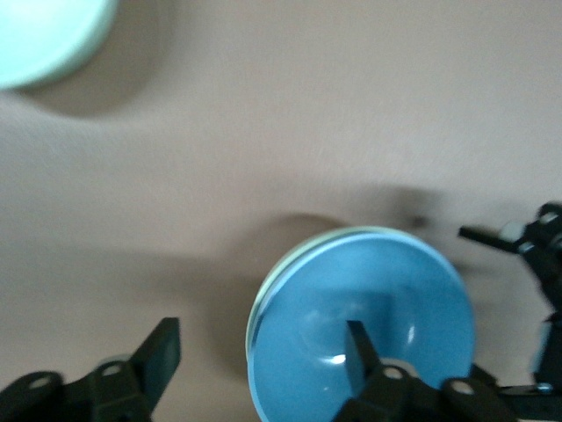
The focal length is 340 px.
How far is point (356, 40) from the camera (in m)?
0.225
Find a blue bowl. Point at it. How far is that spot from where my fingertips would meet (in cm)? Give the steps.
Where the fingertips would meet: pixel (262, 343), depth: about 16.4 cm
Blue bowl: pixel (375, 276), depth: about 22.3 cm
Forward = object depth - fingertip depth = 22.3 - 16.4 = 5.9 cm
Right of the fingertips: about 7.0 cm
Down from the fingertips: about -2.2 cm
Total distance = sqrt(forward^2 + right^2 + down^2) = sqrt(5.9^2 + 7.0^2 + (-2.2)^2) = 9.4 cm
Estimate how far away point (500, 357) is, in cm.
28.4
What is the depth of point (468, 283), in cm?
26.8
